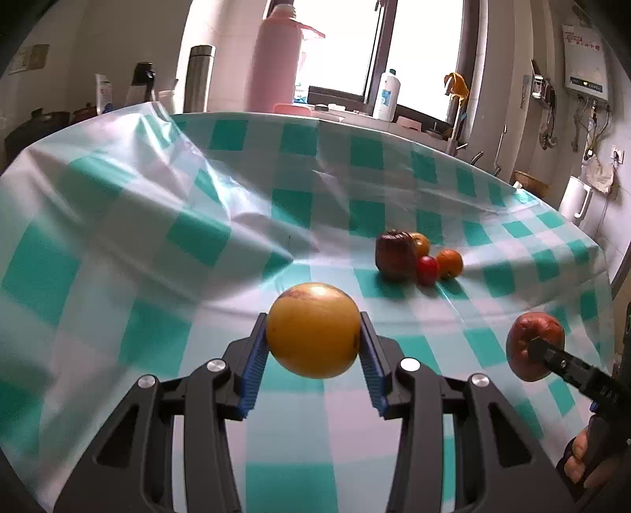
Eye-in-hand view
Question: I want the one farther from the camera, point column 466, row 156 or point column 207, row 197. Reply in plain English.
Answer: Probably point column 466, row 156.

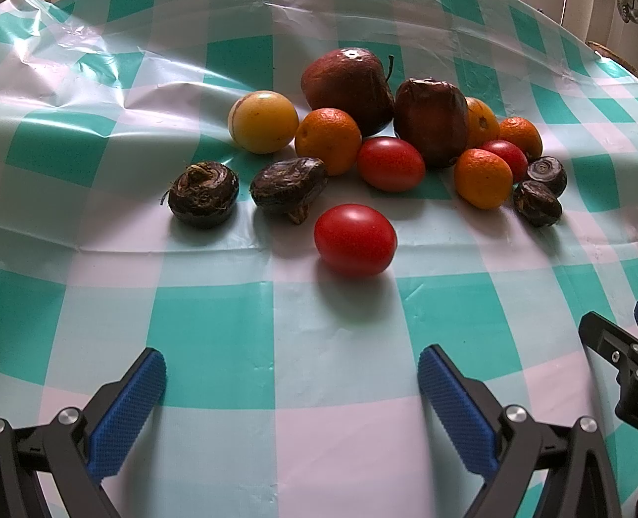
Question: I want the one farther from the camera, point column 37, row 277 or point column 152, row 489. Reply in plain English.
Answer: Probably point column 37, row 277.

